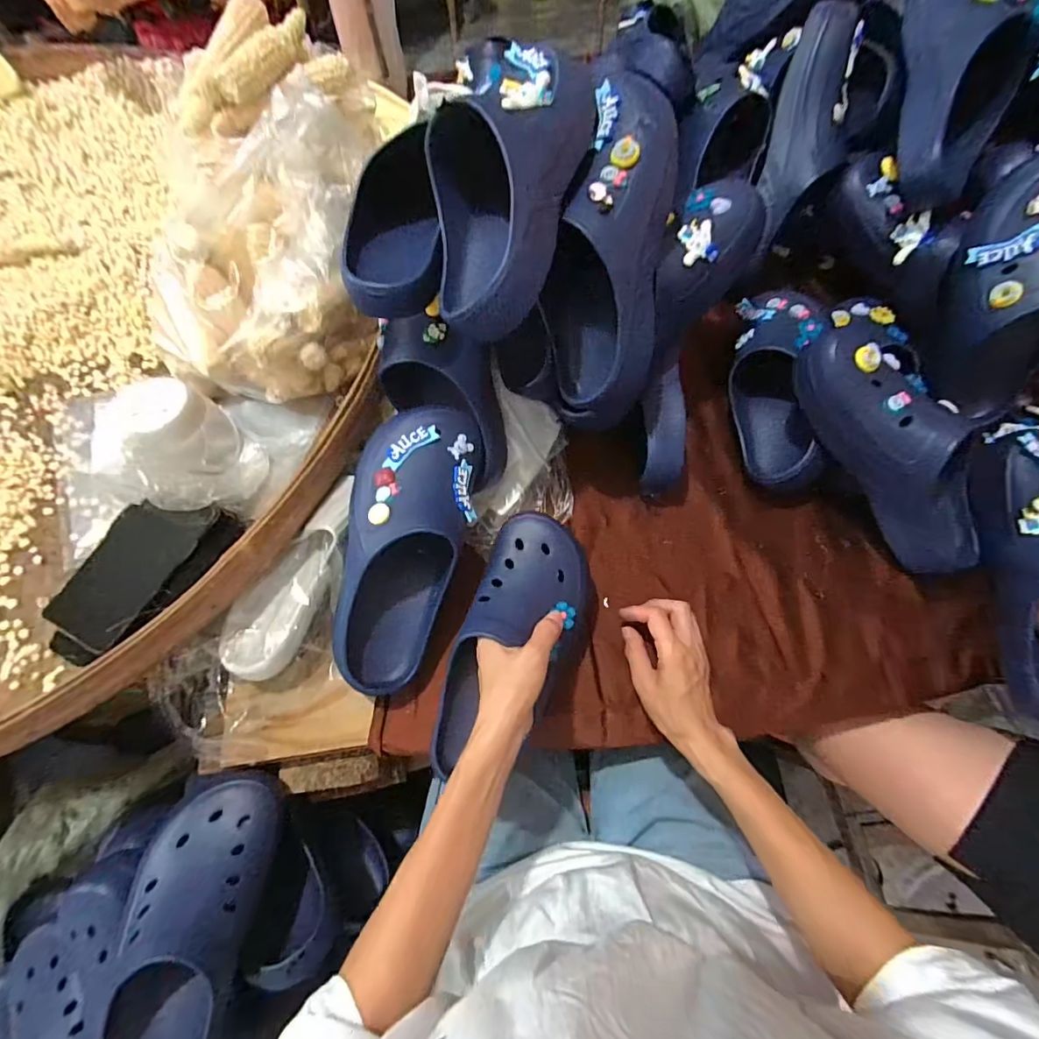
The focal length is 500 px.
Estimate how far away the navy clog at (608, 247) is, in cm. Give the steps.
Edges: (633, 71), (583, 428)
Real size ≈ 33.0 cm
Apparent size = √((633 - 583)² + (428 - 71)²) = 360 px
Distance = focal length × real size / apparent size = 500 × 33.0 / 360 = 45.8 cm
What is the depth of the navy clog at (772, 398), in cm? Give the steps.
Edges: (775, 291), (778, 493)
Real size ≈ 23.2 cm
Apparent size = √((778 - 775)² + (493 - 291)²) = 202 px
Distance = focal length × real size / apparent size = 500 × 23.2 / 202 = 57.4 cm
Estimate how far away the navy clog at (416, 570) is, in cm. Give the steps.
Edges: (427, 406), (387, 698)
Real size ≈ 28.9 cm
Apparent size = √((427 - 387)² + (698 - 406)²) = 295 px
Distance = focal length × real size / apparent size = 500 × 28.9 / 295 = 49.0 cm
